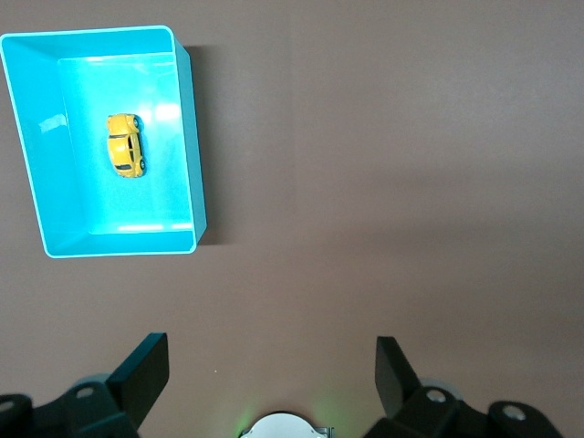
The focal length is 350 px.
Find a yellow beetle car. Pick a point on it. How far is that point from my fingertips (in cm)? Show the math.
Where the fingertips would meet: pixel (272, 356), depth ≈ 16.4 cm
Yellow beetle car: pixel (124, 146), depth ≈ 56.9 cm
Forward = object depth - fingertip depth = 56.9 - 16.4 = 40.5 cm
Right of the fingertips ≈ -26.5 cm
Down from the fingertips ≈ -18.6 cm
Distance = sqrt(forward^2 + right^2 + down^2) = sqrt(40.5^2 + (-26.5)^2 + (-18.6)^2) = 51.9 cm
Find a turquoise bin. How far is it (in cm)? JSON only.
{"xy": [71, 78], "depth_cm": 58.0}
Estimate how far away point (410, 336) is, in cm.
68.1
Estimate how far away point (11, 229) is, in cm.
64.4
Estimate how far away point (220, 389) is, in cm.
71.6
